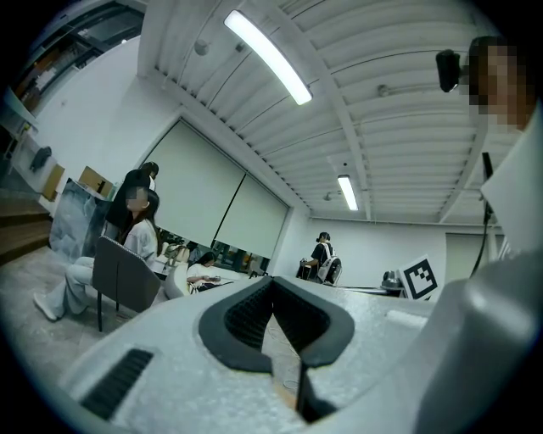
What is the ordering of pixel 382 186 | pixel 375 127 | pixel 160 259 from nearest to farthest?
1. pixel 375 127
2. pixel 160 259
3. pixel 382 186

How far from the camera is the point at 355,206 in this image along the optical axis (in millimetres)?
2443

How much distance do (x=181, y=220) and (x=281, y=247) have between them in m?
2.474

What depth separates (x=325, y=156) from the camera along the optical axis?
2.080 metres

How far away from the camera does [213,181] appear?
2.311 m

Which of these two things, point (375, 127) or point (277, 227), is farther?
point (277, 227)

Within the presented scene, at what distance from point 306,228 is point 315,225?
312 millimetres

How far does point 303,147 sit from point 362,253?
9.976 ft

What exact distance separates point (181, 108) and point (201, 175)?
129.1 centimetres

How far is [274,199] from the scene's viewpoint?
3.475 m

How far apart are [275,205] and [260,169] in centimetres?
112.7

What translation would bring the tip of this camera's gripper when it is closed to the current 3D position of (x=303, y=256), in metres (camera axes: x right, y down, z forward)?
(1.025, 1.355, 3.808)

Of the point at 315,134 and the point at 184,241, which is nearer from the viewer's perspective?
the point at 315,134

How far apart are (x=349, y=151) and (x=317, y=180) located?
1.087 metres

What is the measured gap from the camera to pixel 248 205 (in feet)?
9.472

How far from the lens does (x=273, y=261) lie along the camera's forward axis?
3.363 m

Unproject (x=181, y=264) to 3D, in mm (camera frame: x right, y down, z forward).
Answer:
(-1372, 806, 1654)

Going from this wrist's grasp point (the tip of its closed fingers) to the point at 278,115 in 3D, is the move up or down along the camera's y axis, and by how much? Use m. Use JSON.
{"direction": "up", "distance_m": 1.532}

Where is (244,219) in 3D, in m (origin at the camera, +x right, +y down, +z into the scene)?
(-0.592, 0.162, 2.826)

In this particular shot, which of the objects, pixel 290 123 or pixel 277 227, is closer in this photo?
pixel 290 123

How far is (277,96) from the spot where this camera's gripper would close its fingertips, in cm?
207.1

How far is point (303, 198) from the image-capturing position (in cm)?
378.0

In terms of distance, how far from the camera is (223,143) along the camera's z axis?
7.169 feet

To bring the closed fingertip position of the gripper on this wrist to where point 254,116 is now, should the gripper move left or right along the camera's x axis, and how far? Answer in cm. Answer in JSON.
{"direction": "left", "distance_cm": 28.8}

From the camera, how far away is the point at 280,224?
3.659 m

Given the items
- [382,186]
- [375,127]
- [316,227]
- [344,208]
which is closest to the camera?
[375,127]

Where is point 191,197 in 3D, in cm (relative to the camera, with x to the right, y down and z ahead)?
(-141.0, -26.3, 203.9)
